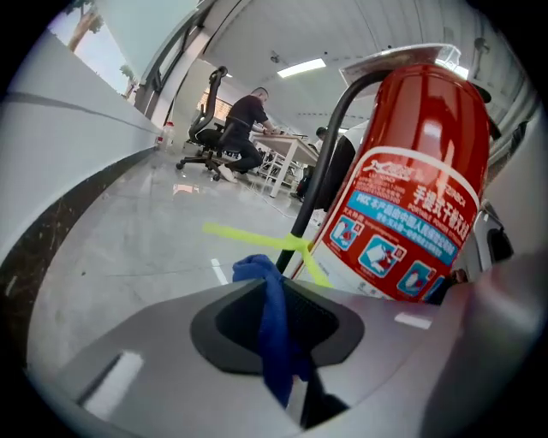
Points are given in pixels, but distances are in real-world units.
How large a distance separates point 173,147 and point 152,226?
2215 millimetres

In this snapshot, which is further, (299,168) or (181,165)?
(299,168)

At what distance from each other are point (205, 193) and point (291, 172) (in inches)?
190.78

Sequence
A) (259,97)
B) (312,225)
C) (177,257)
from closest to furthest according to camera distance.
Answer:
(177,257), (312,225), (259,97)

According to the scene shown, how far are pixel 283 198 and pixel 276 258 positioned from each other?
1472 mm

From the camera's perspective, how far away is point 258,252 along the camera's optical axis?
1.401 feet

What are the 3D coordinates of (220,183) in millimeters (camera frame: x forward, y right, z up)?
(1144, -484, 314)

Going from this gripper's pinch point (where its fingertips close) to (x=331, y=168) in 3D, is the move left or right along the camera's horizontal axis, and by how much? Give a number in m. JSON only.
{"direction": "right", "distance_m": 0.597}

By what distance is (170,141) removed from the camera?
1.511 m

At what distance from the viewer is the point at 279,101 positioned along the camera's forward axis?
360.6cm

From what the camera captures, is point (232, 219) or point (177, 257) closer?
point (177, 257)

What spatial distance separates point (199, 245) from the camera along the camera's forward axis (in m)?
0.338

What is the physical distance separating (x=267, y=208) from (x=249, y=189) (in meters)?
0.545

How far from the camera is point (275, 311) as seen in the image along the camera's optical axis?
0.095 metres

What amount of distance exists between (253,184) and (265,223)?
1307mm

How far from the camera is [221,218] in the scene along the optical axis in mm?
544

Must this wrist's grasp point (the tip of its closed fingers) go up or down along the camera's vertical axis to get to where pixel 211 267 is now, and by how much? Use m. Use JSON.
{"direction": "down", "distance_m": 0.072}

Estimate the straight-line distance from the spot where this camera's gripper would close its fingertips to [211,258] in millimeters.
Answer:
275

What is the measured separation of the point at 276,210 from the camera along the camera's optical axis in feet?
3.413

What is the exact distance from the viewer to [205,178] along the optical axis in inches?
42.76

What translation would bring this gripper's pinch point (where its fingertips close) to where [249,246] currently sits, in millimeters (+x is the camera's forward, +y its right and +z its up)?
(333, -87, -52)

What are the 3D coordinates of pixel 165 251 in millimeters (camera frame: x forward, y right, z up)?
(260, -263, -87)

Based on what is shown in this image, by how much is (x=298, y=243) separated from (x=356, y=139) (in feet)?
4.452

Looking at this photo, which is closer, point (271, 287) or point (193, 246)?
point (271, 287)

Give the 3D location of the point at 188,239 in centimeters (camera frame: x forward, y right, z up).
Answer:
(33.9, -24.5, -6.8)

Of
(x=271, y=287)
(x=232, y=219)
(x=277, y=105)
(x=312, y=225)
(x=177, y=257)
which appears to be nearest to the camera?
(x=271, y=287)

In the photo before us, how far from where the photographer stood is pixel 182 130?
1673 millimetres
